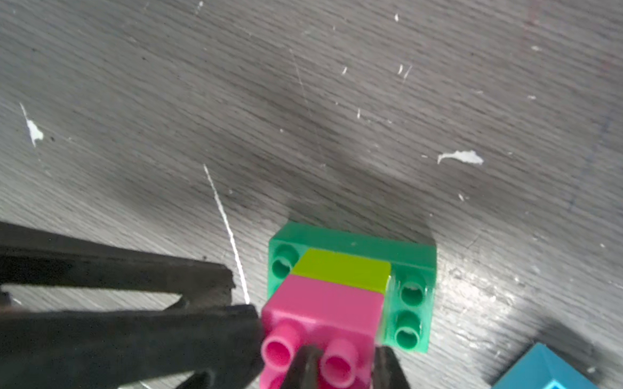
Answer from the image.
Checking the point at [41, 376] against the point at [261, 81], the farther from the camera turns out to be the point at [261, 81].
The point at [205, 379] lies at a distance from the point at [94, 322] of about 3 centimetres.
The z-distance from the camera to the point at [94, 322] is 8 centimetres.
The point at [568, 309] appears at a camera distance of 13 centimetres.
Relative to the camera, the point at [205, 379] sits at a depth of 10 centimetres.
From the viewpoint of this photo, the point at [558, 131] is 11 centimetres away.
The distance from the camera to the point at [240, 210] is 16 centimetres.
